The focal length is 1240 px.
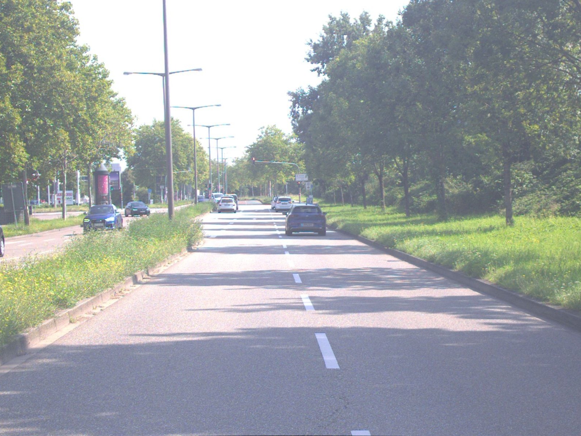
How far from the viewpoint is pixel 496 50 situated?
2484 cm

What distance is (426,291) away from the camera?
68.3 feet

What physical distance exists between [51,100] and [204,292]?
156ft

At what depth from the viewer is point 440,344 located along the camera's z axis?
514 inches

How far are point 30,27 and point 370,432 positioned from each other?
187 ft

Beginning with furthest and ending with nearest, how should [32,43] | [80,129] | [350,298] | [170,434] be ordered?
1. [80,129]
2. [32,43]
3. [350,298]
4. [170,434]

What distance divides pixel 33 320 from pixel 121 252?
1203 centimetres

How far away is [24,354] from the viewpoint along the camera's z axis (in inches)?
474

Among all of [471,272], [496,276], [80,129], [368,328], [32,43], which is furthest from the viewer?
[80,129]

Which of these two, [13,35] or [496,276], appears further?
[13,35]

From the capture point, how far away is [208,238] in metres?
43.7

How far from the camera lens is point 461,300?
1911 centimetres

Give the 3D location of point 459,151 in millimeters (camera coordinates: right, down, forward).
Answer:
(7429, -2902, 54702)

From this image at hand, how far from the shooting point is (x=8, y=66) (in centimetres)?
6036

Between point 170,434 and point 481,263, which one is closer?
point 170,434

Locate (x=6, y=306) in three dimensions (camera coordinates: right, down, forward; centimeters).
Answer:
(-290, 90, 1269)

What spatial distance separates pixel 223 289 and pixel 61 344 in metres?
8.29

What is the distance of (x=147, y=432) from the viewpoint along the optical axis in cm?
826

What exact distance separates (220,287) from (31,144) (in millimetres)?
52550

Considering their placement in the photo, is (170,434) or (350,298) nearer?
(170,434)

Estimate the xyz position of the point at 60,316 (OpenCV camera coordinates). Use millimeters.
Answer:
(-2614, 1110, 14116)

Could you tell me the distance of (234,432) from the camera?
822 centimetres

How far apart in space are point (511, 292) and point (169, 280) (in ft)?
23.3
